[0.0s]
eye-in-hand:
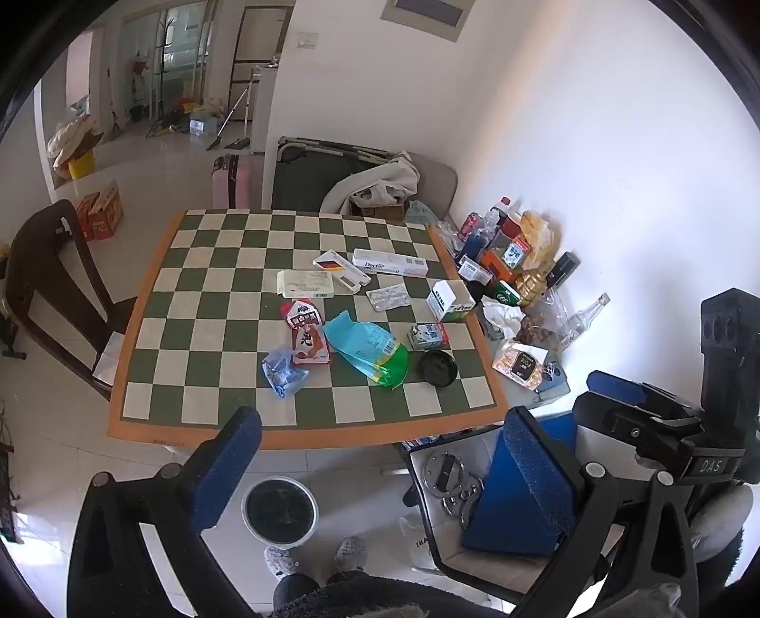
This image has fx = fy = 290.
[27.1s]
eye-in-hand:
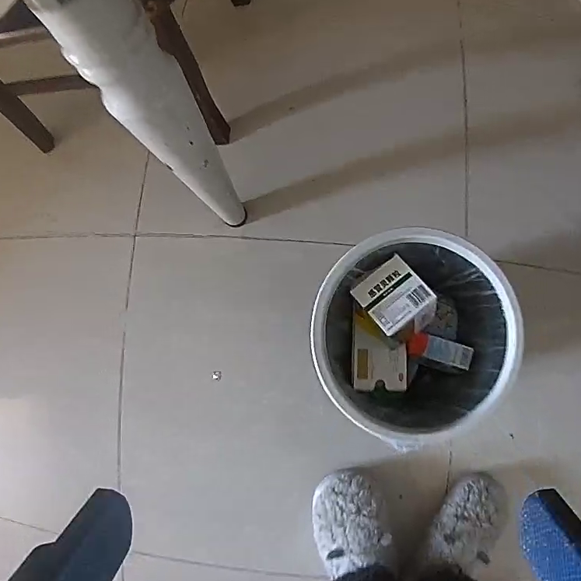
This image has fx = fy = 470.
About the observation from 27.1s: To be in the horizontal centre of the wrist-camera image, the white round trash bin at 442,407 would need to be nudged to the left.
